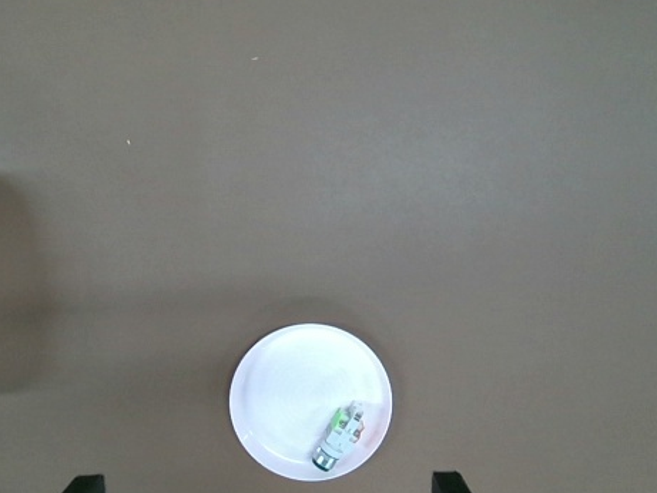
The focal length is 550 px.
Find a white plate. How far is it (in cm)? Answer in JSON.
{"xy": [304, 372], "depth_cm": 63.3}
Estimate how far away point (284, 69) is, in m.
0.60
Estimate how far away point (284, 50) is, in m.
0.59
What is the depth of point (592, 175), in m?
0.60
